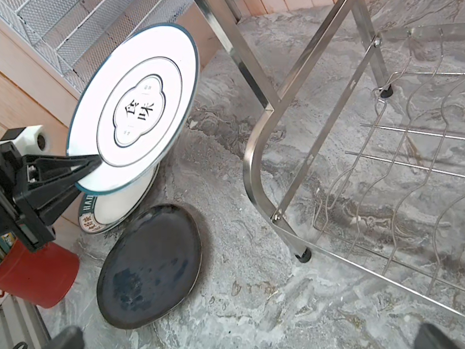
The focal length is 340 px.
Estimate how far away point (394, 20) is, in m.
0.524
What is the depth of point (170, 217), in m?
0.510
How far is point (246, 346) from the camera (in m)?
0.349
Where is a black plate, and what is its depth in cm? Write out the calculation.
Position in the image: (151, 267)
Edge pixels: (102, 315), (195, 223)
Apparent span = √((195 - 102)² + (315 - 223)²) = 131 px
Real span ≈ 17.3 cm
Depth = focal length × real span / apparent span = 340 × 17.3 / 131 = 44.9 cm
